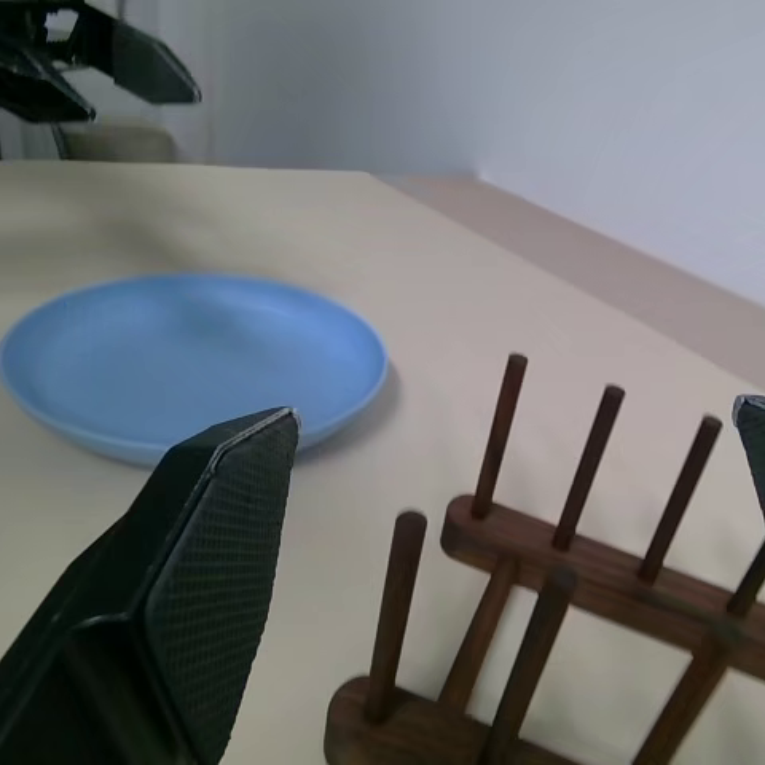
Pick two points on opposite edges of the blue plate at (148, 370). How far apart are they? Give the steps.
Physical size: about 18.3 cm
Edges: (4, 386), (383, 346)
Apparent size = sqrt((383 - 4)^2 + (386 - 346)^2) = 381 px
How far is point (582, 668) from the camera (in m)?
0.22
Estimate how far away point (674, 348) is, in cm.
51.3
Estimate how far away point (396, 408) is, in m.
0.35
